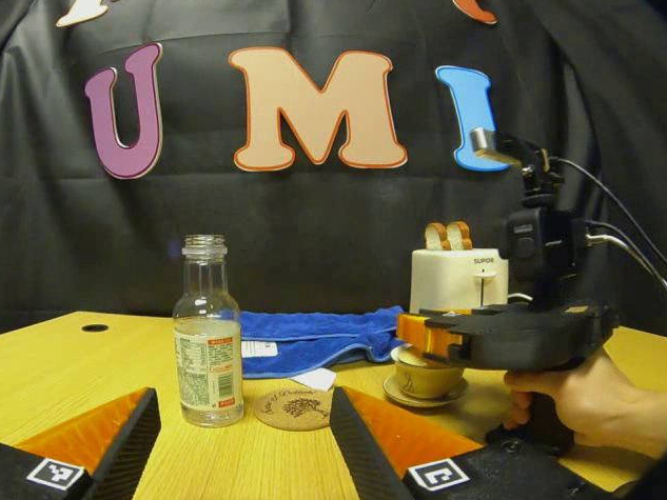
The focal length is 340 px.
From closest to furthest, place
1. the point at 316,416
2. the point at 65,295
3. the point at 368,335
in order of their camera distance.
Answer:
1. the point at 316,416
2. the point at 368,335
3. the point at 65,295

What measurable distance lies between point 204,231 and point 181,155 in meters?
0.18

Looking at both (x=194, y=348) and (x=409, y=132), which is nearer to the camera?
(x=194, y=348)

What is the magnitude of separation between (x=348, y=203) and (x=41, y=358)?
62.5cm

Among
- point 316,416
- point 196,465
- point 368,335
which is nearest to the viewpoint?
point 196,465

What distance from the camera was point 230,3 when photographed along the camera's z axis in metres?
0.58

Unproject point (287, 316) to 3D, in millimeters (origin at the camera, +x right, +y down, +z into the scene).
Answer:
(-74, 125, 542)

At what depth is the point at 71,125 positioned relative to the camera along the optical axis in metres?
0.56

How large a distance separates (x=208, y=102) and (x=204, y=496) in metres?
0.71

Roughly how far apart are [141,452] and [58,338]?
519 mm

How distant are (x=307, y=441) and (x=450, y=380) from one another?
0.15 meters

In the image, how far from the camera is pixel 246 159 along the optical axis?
2.008 ft

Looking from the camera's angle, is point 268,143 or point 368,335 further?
point 268,143

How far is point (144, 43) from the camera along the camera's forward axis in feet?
1.83

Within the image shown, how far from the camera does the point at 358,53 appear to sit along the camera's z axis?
64.0 centimetres

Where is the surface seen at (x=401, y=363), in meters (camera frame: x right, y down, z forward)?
(0.070, 0.120, 0.302)

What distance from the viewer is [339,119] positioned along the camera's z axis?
63.2 cm

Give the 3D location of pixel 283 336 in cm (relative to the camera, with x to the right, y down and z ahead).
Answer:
(-6.7, 14.0, 46.3)

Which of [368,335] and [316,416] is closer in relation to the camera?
[316,416]

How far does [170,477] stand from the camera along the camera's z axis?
0.561 ft

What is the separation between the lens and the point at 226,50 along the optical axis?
0.58 m

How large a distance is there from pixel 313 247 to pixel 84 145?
57.9cm

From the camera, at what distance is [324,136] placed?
0.63 m
